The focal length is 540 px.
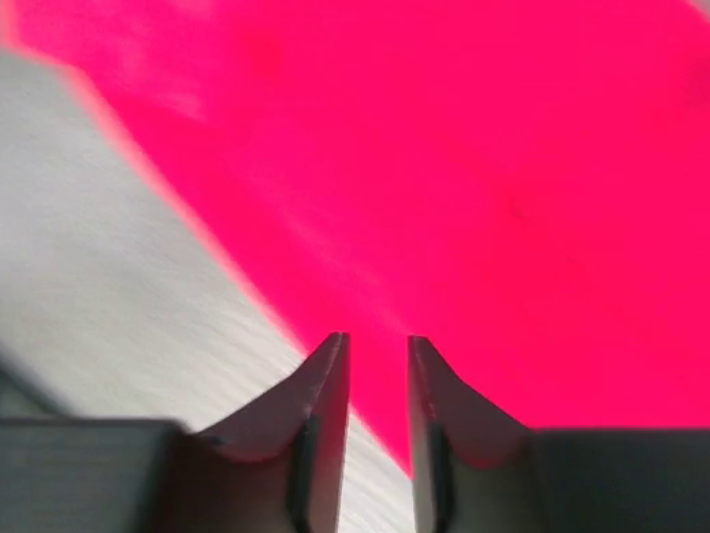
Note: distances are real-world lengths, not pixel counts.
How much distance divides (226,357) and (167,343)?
0.038 metres

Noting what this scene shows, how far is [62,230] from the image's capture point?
31.0 cm

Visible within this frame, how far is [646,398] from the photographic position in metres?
0.187

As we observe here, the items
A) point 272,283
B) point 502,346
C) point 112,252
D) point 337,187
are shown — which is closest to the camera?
point 502,346

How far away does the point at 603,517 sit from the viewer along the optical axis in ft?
0.099

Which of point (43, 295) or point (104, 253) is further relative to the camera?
point (43, 295)

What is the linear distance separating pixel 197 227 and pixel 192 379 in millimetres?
81

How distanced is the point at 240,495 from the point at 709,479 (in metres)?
0.038

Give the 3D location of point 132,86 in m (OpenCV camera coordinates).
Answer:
(-0.108, -0.087, 0.267)

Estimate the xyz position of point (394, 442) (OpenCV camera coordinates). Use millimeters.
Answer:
(18, 78, 234)

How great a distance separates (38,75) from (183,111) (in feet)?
0.341

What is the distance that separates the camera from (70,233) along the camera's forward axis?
1.010 feet

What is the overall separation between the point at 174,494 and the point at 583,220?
18.0 centimetres

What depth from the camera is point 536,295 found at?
19.8cm

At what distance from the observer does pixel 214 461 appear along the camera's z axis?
0.043 m

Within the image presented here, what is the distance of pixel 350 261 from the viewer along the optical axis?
230mm

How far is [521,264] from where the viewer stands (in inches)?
7.81

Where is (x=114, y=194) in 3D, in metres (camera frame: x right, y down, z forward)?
(-0.126, -0.037, 0.288)

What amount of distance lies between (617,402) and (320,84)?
0.171m

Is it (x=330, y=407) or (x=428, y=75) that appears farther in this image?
(x=428, y=75)

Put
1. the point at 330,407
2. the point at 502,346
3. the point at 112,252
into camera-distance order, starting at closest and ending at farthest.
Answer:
the point at 330,407 < the point at 502,346 < the point at 112,252

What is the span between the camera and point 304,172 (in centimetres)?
23.3

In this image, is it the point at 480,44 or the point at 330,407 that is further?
the point at 480,44
